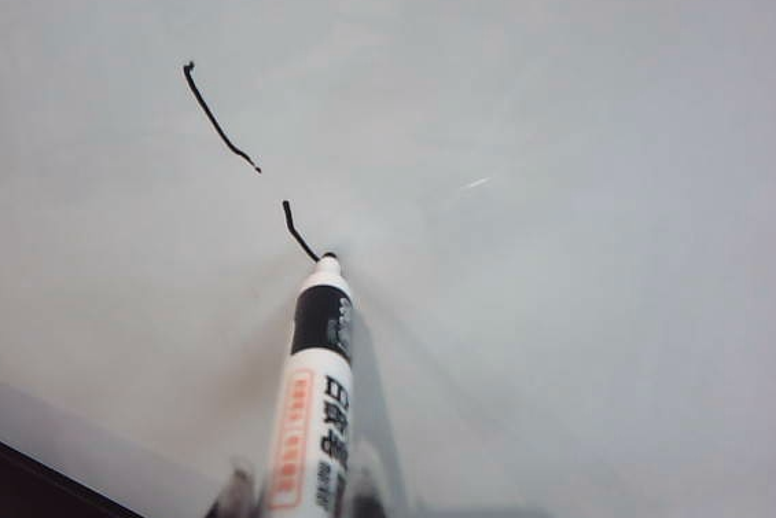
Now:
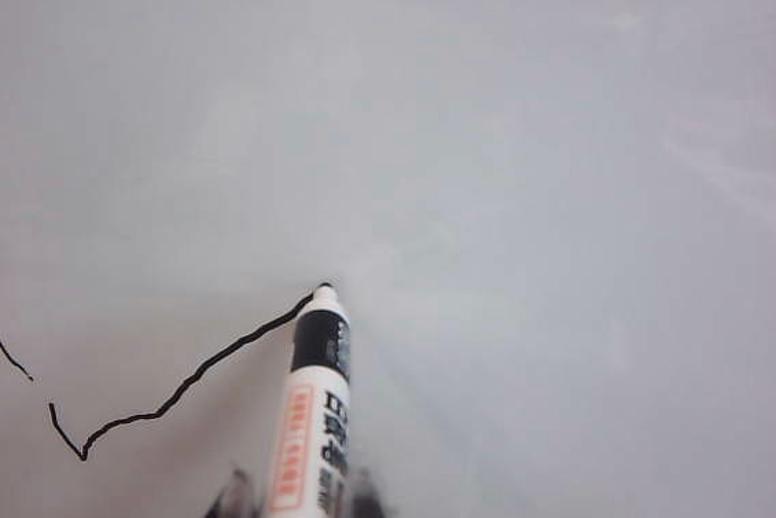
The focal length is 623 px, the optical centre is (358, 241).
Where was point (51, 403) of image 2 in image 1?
[287, 198]
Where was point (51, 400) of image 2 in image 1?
[287, 195]
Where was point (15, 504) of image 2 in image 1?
[246, 333]
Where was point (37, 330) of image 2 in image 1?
[266, 98]
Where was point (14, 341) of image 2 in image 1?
[236, 119]
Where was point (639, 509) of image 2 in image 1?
out of view
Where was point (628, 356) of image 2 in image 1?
out of view
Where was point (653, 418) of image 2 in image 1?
out of view
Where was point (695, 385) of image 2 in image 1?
out of view
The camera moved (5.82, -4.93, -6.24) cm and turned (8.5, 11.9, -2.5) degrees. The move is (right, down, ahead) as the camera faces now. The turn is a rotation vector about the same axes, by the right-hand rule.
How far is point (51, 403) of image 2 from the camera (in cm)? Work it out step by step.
Same point in image 1: (287, 198)
Lens distortion: small
Corrected for the turn = (287, 198) rotated by (-8.5, -11.9, 2.5) degrees = (150, 285)
Disparity in y = 285 − 403 = -118 px
Pixels from centre = 285 − 241 = 44 px
Depth = (focal length × move down − pixels from centre × move ahead) / disparity = (623 × (-4.93) − 44 × (-6.24)) / (-118) = (-3071.39 − (-274.56)) / (-118) = -2796.83 / (-118) = 23.7 cm
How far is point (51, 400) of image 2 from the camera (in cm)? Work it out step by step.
Same point in image 1: (287, 195)
Lens distortion: small
Corrected for the turn = (287, 195) rotated by (-8.5, -11.9, 2.5) degrees = (151, 282)
Disparity in y = 282 − 400 = -118 px
Pixels from centre = 282 − 241 = 41 px
Depth = (focal length × move down − pixels from centre × move ahead) / disparity = (623 × (-4.93) − 41 × (-6.24)) / (-118) = (-3071.39 − (-255.84)) / (-118) = -2815.55 / (-118) = 23.9 cm
